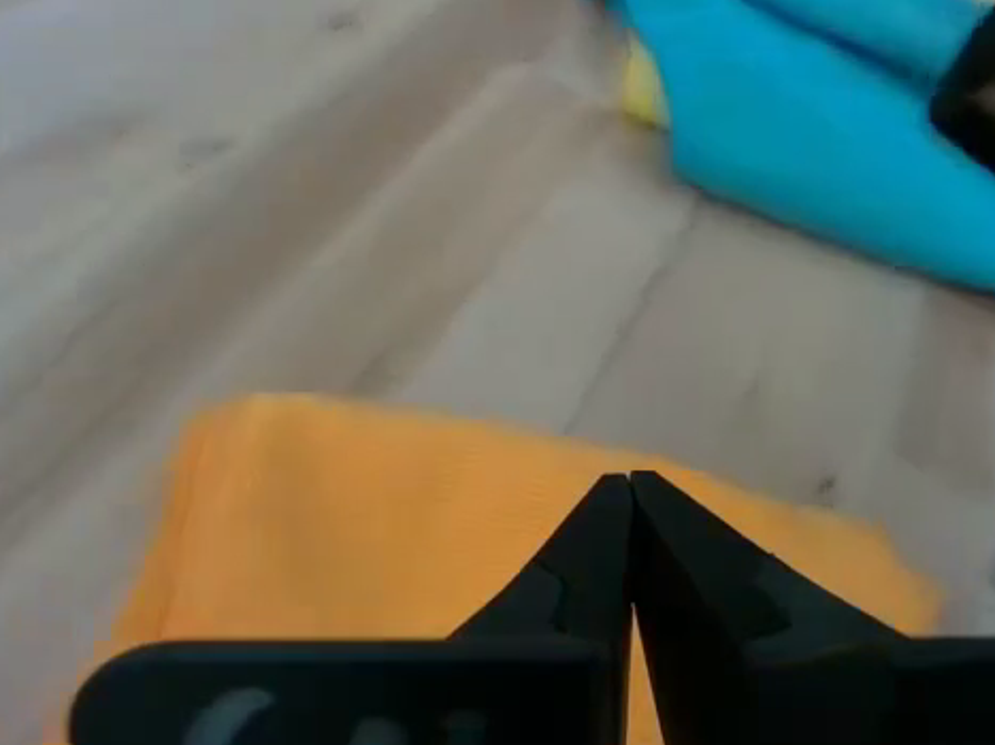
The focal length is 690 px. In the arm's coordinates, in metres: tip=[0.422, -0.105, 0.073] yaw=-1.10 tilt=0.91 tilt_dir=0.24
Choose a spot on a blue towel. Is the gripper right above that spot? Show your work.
Blue towel: at (806, 141)
Where the gripper would land: (515, 607)
Offset right in the image ≈ 0.096 m
Offset up in the image ≈ 0.164 m
Image right, in the arm's axes = (cos(yaw), sin(yaw)) = (cos(-1.10), sin(-1.10)) = (0.454, -0.891)
Image up, in the arm's axes = (-sin(yaw), cos(yaw)) = (0.891, 0.454)
Move = offset right × image right + offset up × image up = 0.096 × (0.454, -0.891) + 0.164 × (0.891, 0.454) = (0.190, -0.011) m
Target = tip + move = (0.422, -0.105) + (0.190, -0.011) = (0.612, -0.116) m
Distance to move = √(0.190² + (-0.011)²) = 0.190 m
Lined up (within 0.02 m)? 0.190 ≥ 0.02, so no
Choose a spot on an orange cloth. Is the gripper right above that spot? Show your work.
Orange cloth: at (356, 516)
Where the gripper would land: (515, 607)
Offset right in the image ≈ -0.041 m
Offset up in the image ≈ 0.013 m
Image right, in the arm's axes = (cos(yaw), sin(yaw)) = (cos(-1.10), sin(-1.10)) = (0.454, -0.891)
Image up, in the arm's axes = (-sin(yaw), cos(yaw)) = (0.891, 0.454)
Move = offset right × image right + offset up × image up = -0.041 × (0.454, -0.891) + 0.013 × (0.891, 0.454) = (-0.007, 0.042) m
Target = tip + move = (0.422, -0.105) + (-0.007, 0.042) = (0.415, -0.063) m
Distance to move = √((-0.007)² + 0.042²) = 0.043 m
Lined up (within 0.02 m)? 0.043 ≥ 0.02, so no
